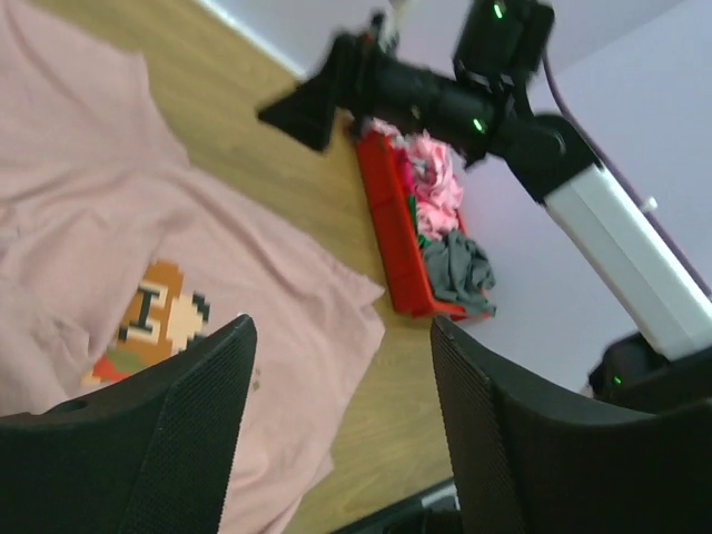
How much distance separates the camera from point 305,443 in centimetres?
48.5

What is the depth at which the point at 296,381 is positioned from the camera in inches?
19.99

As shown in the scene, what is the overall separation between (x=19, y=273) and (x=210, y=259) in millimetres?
177

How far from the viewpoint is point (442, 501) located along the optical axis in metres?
0.659

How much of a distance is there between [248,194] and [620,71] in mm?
782

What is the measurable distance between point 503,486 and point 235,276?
1.458 feet

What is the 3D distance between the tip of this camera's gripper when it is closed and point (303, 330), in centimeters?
40.9

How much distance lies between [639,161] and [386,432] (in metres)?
0.681

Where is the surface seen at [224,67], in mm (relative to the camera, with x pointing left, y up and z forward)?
(190, 290, 611)

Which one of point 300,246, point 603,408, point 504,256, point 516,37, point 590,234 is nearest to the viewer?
point 603,408

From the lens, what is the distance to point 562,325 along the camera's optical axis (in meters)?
0.845

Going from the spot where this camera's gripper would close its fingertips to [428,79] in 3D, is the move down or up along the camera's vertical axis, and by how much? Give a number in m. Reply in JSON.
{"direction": "up", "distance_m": 0.180}

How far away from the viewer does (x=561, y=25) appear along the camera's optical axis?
812 millimetres

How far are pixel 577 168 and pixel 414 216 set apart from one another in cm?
42.6

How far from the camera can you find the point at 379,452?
588 mm

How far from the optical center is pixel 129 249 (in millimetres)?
396

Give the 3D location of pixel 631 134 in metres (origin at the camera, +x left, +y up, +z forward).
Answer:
(-0.522, 0.265, 0.825)

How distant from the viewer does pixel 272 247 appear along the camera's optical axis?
1.823ft

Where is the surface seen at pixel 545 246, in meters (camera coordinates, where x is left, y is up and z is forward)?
(-0.382, 0.053, 0.887)

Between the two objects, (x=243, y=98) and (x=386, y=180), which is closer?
(x=243, y=98)

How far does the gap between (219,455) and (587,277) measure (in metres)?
0.864

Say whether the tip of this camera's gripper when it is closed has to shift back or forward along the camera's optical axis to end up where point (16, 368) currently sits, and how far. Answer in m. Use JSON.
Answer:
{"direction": "forward", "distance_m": 0.125}

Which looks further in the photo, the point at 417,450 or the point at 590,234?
the point at 417,450

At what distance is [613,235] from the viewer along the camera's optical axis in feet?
1.154

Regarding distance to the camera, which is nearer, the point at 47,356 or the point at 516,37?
the point at 47,356

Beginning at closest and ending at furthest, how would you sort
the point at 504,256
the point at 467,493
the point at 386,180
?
the point at 467,493 < the point at 386,180 < the point at 504,256

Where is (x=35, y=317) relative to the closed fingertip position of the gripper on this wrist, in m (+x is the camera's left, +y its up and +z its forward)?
(0.218, -0.013, 0.150)
